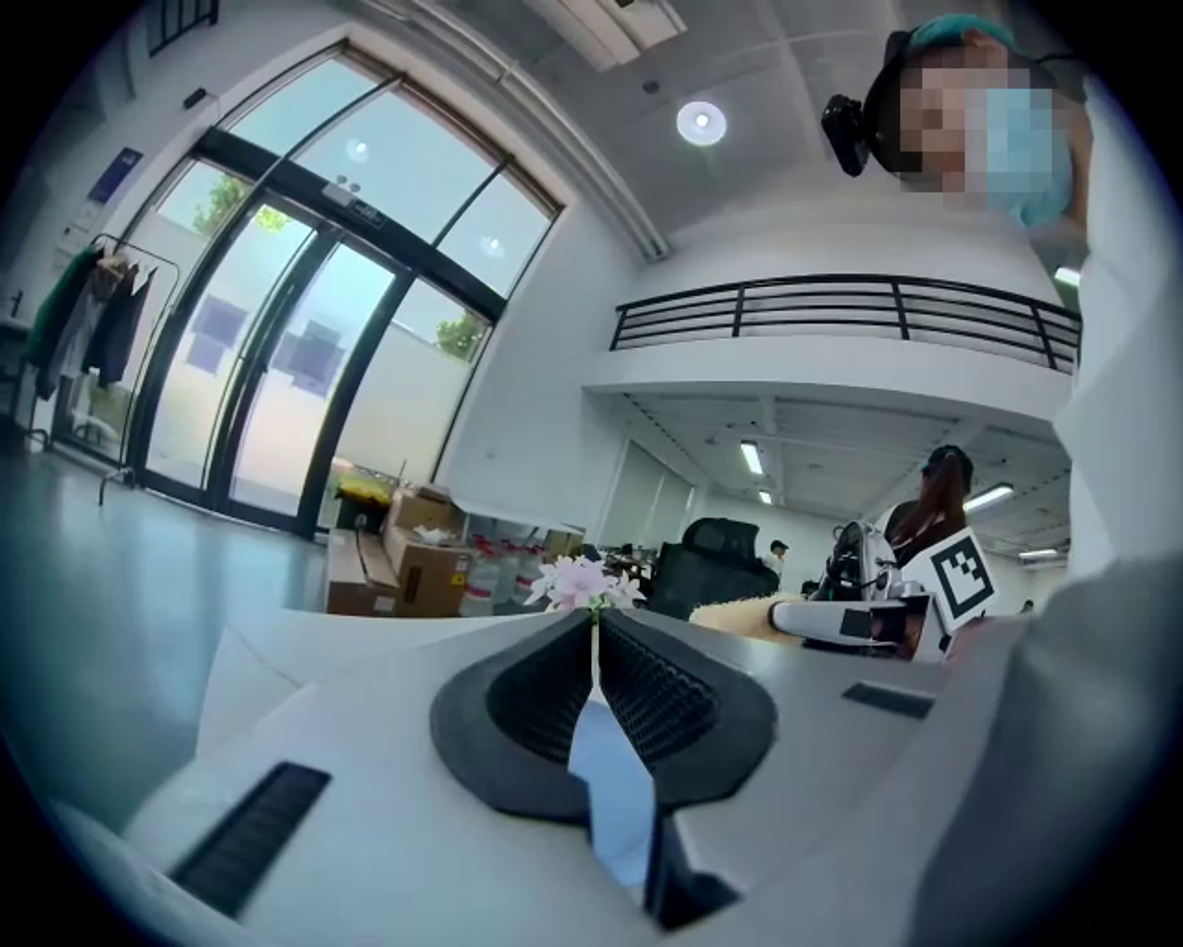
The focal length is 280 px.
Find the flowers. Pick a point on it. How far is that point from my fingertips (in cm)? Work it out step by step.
Where the fingertips would meet: pixel (610, 599), depth ≈ 11.0 cm
Flowers: pixel (586, 583), depth ≈ 46.9 cm
Ahead = object depth − fingertip depth = 46.9 − 11.0 = 35.9 cm
Right of the fingertips ≈ -1.7 cm
Down from the fingertips ≈ 14.4 cm
Distance = √(ahead² + right² + down²) = √(35.9² + (-1.7)² + 14.4²) = 38.7 cm
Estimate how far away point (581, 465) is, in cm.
341.2
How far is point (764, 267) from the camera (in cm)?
237.2
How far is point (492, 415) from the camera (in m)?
2.483
